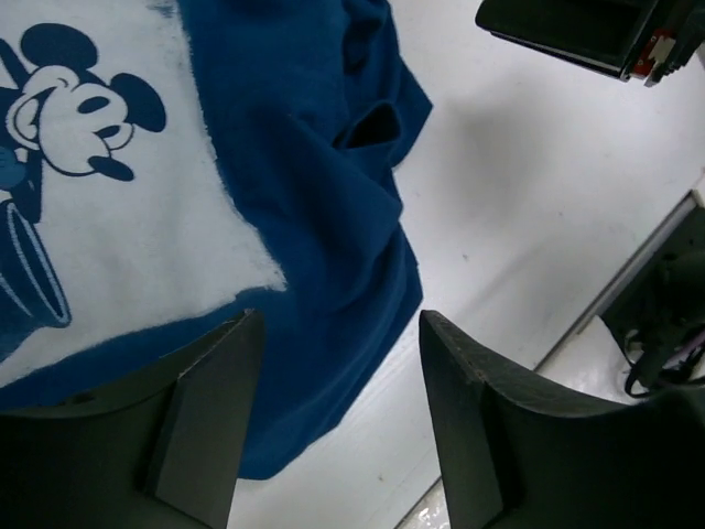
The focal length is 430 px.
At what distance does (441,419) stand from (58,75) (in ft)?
0.64

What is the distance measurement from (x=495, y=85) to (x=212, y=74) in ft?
0.74

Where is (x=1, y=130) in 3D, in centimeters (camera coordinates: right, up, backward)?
(-13.1, 5.2, -15.8)

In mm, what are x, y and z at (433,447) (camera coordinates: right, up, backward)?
(49, -111, -268)

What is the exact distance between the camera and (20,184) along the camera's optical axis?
0.16 meters

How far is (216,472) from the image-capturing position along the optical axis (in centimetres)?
10.2

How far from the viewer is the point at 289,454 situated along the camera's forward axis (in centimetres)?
20.1

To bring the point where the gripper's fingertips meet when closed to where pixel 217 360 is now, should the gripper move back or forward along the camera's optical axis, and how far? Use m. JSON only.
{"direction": "back", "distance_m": 0.046}

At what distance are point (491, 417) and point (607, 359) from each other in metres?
0.33

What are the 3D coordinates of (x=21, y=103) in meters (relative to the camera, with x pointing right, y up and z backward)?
(-0.127, 0.064, -0.163)

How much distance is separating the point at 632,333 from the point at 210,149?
0.35 metres

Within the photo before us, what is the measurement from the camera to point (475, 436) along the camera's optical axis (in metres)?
0.08

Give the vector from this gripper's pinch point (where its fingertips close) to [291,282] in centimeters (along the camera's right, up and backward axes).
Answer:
(-2.4, 1.1, -5.3)

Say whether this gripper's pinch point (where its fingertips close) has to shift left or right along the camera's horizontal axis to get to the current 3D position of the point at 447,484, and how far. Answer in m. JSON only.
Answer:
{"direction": "right", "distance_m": 0.030}

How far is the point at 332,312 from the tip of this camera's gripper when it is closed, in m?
0.06

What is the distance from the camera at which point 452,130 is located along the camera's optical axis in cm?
31.0

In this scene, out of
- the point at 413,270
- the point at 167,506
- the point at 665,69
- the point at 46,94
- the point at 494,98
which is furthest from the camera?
the point at 494,98

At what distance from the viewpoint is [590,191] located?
367mm

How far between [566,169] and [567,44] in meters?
0.17

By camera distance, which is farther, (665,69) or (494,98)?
(494,98)

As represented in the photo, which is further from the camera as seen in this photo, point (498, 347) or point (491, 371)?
point (498, 347)

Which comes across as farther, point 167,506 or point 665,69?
point 665,69

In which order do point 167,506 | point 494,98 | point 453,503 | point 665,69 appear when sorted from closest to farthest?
point 167,506 → point 453,503 → point 665,69 → point 494,98

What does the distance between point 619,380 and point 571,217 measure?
0.14 m

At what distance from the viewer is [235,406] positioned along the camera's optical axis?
0.383 ft

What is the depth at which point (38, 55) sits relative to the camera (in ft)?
0.56

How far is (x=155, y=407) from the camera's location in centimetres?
7.3
